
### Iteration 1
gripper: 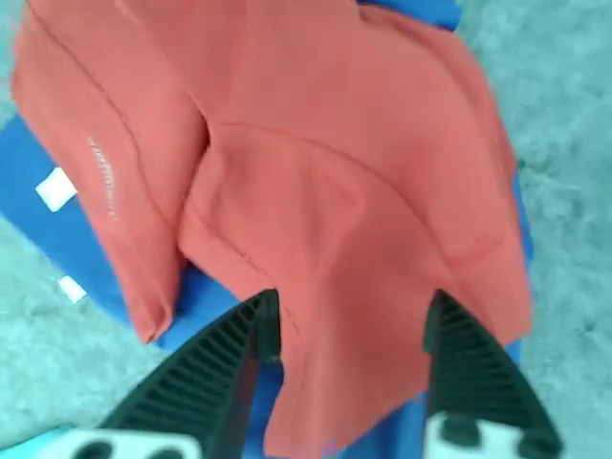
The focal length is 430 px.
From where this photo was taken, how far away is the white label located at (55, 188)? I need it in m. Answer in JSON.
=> {"result_m": 0.183}

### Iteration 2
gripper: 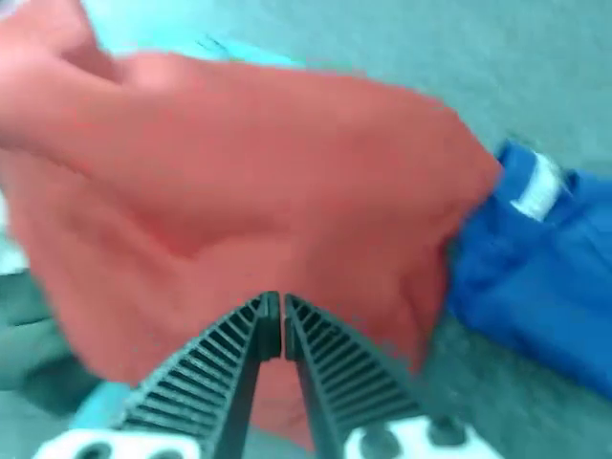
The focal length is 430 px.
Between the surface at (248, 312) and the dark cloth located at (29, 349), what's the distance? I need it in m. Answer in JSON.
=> {"result_m": 0.123}

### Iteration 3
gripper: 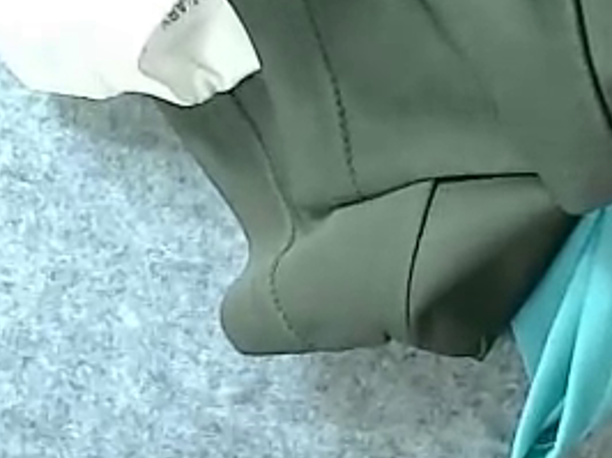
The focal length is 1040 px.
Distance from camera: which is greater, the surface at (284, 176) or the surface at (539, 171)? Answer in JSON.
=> {"result": "surface at (284, 176)"}
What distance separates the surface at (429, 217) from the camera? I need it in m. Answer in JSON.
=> {"result_m": 0.192}
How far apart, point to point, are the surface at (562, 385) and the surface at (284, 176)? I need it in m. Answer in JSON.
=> {"result_m": 0.072}

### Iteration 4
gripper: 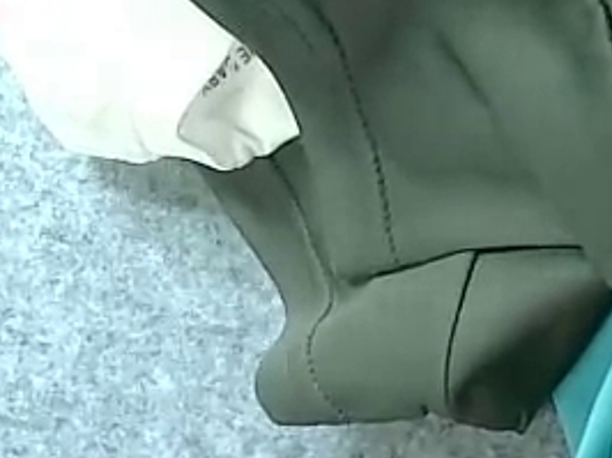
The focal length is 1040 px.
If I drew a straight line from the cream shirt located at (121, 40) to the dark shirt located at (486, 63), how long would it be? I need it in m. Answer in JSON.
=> {"result_m": 0.075}
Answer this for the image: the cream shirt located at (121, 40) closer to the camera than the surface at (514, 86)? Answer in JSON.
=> {"result": false}
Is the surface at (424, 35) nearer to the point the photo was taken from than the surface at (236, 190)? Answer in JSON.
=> {"result": true}
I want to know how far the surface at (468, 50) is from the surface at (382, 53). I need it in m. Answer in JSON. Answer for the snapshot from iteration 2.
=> {"result_m": 0.059}

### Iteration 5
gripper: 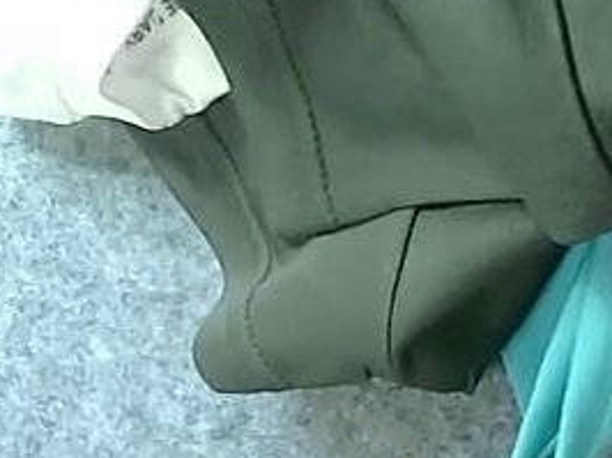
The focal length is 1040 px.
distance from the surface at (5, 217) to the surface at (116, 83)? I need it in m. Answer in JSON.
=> {"result_m": 0.061}

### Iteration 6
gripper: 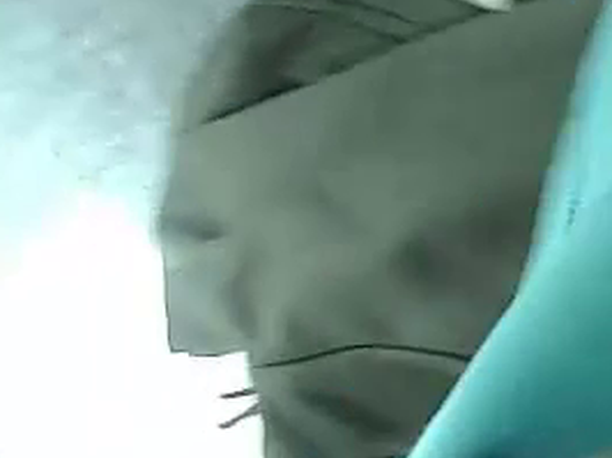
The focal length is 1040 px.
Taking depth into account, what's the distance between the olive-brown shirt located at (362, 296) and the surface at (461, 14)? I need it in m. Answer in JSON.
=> {"result_m": 0.091}
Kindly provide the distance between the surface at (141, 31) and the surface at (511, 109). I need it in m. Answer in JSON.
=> {"result_m": 0.183}
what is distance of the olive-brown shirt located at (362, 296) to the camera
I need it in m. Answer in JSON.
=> {"result_m": 0.237}
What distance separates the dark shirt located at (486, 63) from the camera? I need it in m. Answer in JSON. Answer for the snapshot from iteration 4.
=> {"result_m": 0.170}
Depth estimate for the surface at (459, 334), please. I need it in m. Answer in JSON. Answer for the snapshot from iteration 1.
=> {"result_m": 0.104}
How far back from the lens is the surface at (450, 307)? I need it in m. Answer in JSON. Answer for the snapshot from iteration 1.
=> {"result_m": 0.116}
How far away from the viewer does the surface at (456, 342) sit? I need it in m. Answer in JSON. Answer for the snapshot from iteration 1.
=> {"result_m": 0.101}
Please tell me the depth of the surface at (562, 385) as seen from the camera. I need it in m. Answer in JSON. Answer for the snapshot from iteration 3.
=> {"result_m": 0.192}
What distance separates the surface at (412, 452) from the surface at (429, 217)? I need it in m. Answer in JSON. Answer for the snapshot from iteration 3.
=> {"result_m": 0.064}
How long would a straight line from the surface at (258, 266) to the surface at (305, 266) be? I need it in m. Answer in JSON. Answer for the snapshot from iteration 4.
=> {"result_m": 0.020}
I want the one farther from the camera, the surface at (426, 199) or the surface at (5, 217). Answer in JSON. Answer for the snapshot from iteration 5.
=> {"result": "surface at (5, 217)"}
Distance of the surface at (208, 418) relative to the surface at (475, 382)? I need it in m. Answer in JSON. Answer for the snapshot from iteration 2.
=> {"result_m": 0.162}
